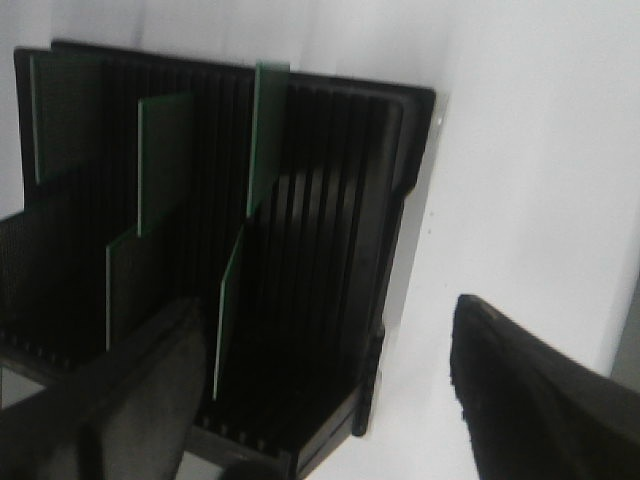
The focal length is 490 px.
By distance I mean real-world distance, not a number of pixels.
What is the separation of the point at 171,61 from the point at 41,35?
0.139 metres

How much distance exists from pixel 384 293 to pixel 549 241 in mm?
85

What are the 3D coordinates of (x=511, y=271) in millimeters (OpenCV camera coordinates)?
(97, 27, 252)

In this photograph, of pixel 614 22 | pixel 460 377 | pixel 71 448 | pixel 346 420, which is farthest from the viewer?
pixel 346 420

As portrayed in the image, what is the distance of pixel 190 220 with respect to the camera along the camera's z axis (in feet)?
0.944

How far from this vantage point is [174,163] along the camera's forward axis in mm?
248

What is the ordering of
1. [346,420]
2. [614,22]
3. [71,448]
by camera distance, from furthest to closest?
[346,420] → [614,22] → [71,448]

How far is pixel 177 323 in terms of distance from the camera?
10.1 centimetres

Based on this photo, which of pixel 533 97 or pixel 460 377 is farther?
pixel 533 97

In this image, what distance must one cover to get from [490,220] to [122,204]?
216 mm

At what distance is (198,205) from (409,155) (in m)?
0.123

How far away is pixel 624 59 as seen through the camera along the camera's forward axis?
8.71 inches

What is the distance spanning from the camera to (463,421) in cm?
27.2

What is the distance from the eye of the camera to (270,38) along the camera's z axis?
0.286 m

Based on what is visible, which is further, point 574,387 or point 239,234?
point 239,234

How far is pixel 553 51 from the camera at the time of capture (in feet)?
0.760

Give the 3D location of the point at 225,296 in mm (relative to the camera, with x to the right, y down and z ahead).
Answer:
(-44, 36, 225)

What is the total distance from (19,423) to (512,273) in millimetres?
232

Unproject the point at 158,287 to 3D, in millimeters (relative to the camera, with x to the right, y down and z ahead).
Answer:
(-98, 42, 297)

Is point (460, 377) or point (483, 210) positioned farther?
point (483, 210)

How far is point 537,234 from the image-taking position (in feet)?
0.802

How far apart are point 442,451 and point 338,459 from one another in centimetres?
6.5

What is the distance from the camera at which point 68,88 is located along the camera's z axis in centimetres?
25.0
